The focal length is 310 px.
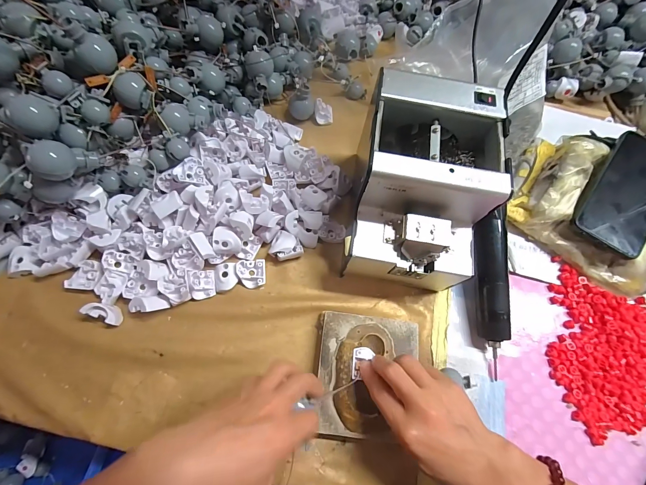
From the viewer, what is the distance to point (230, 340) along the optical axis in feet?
1.112

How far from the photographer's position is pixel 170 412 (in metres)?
0.311

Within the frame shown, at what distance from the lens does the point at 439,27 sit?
41.4 centimetres

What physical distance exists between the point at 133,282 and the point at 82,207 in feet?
0.364

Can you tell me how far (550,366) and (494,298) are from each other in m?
0.108

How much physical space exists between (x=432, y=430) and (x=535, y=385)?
0.630 feet

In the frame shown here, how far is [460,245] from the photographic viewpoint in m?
0.323

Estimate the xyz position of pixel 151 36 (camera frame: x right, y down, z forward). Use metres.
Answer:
(-0.203, -0.243, 0.365)

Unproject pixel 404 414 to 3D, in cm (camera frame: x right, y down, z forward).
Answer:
(6.7, 14.1, 25.3)

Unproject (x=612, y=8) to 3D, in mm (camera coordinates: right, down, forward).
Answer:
(500, -404, 532)

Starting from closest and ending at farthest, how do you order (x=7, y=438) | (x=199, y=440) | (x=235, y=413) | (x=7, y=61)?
1. (x=199, y=440)
2. (x=235, y=413)
3. (x=7, y=61)
4. (x=7, y=438)

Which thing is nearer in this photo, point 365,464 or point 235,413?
point 235,413

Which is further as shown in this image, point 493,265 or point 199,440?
point 493,265

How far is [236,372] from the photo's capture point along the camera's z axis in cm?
33.1

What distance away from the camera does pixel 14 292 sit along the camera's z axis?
1.114ft

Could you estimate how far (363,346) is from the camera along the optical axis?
0.321m

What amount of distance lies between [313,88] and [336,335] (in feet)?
1.255

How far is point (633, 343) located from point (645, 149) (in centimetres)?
24.9

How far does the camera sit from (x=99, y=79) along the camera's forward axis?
32.7cm

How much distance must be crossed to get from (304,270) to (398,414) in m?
0.183

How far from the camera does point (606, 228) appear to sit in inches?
14.38

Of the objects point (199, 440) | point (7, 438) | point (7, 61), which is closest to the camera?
point (199, 440)

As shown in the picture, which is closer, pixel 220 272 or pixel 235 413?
pixel 235 413
